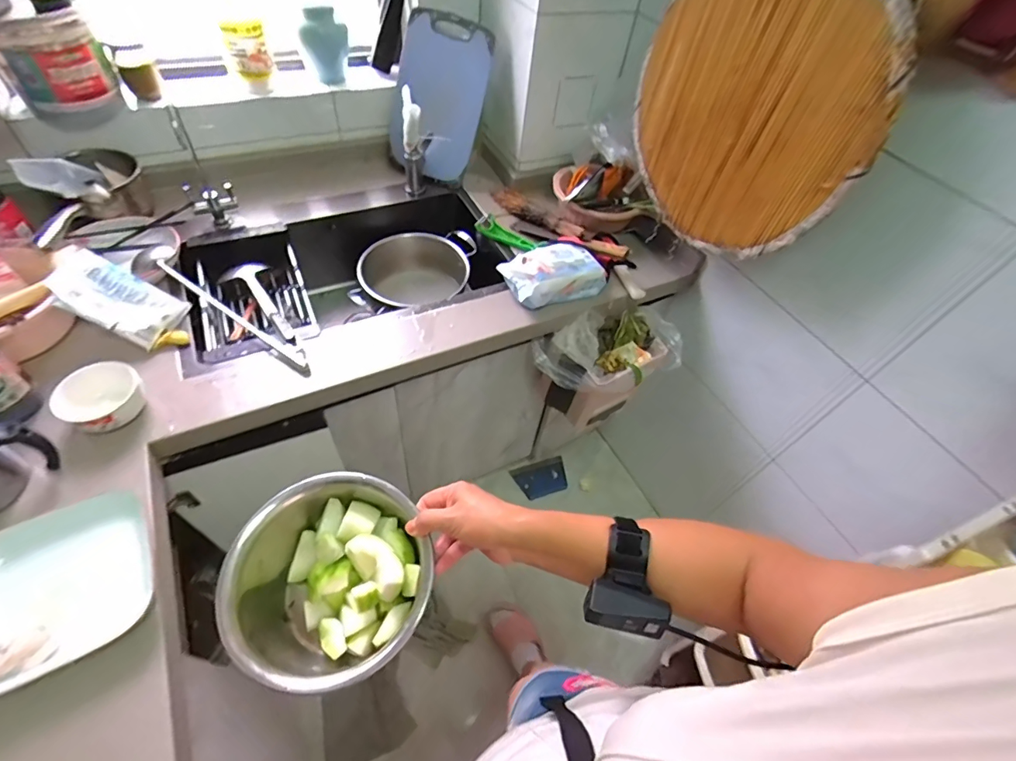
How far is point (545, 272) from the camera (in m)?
0.894
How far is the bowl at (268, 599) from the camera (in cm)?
47.6
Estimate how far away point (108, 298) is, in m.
0.761
